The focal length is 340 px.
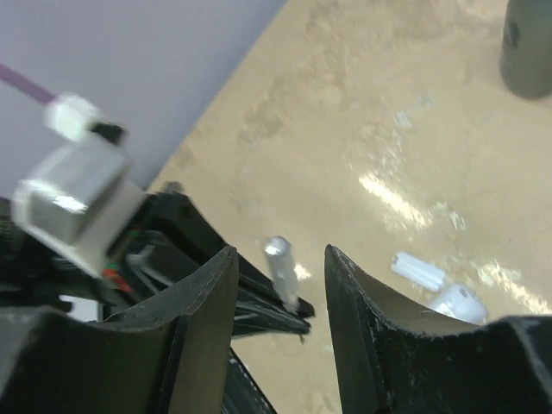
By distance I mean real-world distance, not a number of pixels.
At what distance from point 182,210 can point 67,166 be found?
0.234 feet

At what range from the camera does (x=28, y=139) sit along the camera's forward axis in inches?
21.29

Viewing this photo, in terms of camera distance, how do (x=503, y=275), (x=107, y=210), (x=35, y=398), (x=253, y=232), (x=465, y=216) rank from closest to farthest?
1. (x=35, y=398)
2. (x=107, y=210)
3. (x=503, y=275)
4. (x=465, y=216)
5. (x=253, y=232)

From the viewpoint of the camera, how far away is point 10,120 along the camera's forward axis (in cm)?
51.0

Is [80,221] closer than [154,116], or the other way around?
[80,221]

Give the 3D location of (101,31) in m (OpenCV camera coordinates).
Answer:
(-0.277, -0.276, 0.511)

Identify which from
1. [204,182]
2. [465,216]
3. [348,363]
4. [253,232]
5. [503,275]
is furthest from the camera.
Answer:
[204,182]

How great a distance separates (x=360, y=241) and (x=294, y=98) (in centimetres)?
26.9

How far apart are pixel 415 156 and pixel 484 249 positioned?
144mm

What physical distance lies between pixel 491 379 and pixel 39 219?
0.18 metres

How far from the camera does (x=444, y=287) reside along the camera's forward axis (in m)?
0.40

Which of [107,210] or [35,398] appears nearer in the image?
[35,398]

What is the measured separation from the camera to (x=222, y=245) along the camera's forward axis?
22.4cm

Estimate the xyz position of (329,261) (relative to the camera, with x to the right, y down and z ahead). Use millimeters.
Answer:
(17, 19, 128)

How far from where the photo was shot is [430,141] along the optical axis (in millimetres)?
445

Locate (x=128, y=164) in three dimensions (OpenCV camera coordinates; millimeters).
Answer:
(-74, -23, 161)

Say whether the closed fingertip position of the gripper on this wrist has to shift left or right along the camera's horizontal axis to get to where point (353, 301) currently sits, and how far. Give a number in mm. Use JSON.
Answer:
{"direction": "right", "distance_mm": 19}

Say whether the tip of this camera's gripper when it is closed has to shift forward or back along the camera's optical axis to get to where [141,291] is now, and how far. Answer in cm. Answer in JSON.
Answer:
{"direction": "forward", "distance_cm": 4.0}

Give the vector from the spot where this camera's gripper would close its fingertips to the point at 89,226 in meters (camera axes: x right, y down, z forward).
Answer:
(-0.095, -0.011, 0.019)

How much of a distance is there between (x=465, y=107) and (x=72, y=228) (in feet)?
1.50

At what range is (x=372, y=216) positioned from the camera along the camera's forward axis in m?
0.46

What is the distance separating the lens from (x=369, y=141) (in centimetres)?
48.7

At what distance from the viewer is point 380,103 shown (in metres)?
0.49

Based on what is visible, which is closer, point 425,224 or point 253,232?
point 425,224

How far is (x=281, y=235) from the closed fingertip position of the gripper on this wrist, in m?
0.37

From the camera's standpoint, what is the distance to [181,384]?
70mm

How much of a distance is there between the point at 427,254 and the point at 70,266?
372mm
